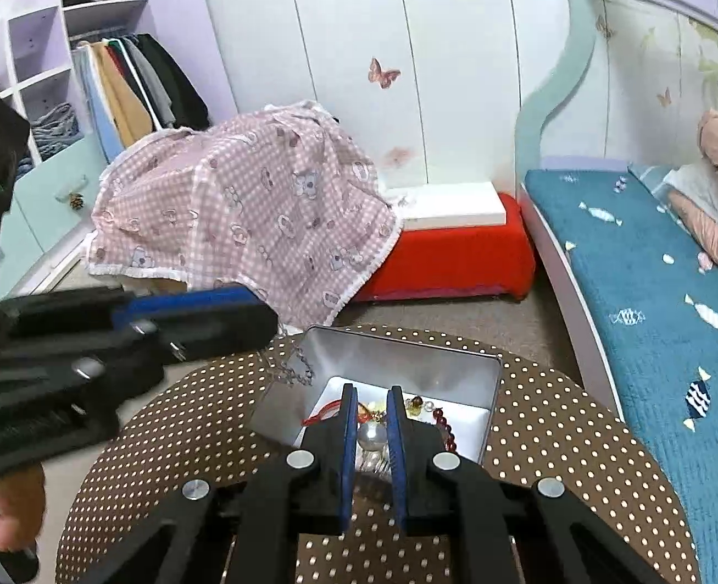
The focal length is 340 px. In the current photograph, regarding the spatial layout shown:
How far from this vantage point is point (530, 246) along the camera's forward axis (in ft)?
3.667

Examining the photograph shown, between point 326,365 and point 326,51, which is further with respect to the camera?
point 326,51

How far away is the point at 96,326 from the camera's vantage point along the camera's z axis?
4.15 inches

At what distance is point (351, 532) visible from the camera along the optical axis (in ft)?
0.611

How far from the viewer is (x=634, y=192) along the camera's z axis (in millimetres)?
957

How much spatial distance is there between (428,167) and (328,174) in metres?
0.490

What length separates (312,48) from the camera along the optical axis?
1056 mm

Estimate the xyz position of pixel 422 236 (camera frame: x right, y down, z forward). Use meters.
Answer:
(0.214, -0.190, 1.137)

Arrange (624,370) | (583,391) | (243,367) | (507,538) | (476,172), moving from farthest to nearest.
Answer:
(476,172) → (624,370) → (243,367) → (583,391) → (507,538)

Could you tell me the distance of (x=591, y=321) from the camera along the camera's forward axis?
2.082 feet

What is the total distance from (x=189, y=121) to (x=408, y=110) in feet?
2.796

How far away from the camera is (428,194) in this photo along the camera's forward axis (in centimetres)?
127.9

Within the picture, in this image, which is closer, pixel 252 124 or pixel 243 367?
pixel 243 367

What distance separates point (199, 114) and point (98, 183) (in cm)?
50.6

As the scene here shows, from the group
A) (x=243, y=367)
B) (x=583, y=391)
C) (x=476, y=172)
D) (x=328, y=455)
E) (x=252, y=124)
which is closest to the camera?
(x=328, y=455)

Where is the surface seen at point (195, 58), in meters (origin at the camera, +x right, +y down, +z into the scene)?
(-0.673, -0.969, 1.030)

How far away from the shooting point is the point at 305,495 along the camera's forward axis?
0.068m

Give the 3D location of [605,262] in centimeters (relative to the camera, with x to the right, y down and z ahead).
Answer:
(64.7, -8.8, 72.3)

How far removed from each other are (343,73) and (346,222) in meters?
0.611

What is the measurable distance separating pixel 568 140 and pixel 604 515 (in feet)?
4.578

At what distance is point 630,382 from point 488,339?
698 mm

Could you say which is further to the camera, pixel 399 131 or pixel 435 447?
pixel 399 131

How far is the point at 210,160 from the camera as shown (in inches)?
26.42
